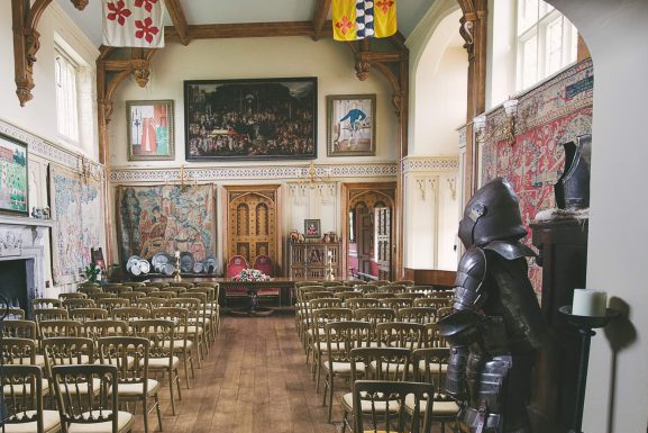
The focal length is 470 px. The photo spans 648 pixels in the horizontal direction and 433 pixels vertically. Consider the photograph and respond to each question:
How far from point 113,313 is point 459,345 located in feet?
14.9

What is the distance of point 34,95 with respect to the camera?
829 centimetres

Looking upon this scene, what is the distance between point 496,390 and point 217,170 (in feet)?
37.9

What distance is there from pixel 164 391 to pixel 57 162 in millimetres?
6383

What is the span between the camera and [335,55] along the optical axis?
1376 cm

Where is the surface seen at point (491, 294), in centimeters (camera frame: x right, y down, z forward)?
(83, 41, 258)

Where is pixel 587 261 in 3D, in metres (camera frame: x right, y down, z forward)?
(1.15, 0.22, 2.37)

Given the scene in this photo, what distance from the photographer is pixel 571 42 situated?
7.66m

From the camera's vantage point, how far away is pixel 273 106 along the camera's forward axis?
13.5 m

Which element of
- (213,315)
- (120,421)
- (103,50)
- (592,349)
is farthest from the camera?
(103,50)

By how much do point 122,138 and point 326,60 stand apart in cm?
600

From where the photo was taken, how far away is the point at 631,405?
1982 mm

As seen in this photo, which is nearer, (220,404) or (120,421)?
(120,421)

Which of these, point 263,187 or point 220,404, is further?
point 263,187

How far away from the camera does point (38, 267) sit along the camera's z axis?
7630 millimetres

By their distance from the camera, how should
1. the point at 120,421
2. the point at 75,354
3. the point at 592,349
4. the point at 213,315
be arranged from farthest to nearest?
the point at 213,315 > the point at 75,354 > the point at 120,421 > the point at 592,349

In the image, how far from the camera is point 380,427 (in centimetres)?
413

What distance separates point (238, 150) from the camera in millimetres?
13278

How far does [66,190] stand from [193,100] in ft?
15.8

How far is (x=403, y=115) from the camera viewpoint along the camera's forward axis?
1335 centimetres

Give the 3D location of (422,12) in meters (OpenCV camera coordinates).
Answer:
(2.13, -4.62, 12.27)

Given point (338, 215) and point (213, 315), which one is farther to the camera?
point (338, 215)

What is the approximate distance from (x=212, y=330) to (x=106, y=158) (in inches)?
271
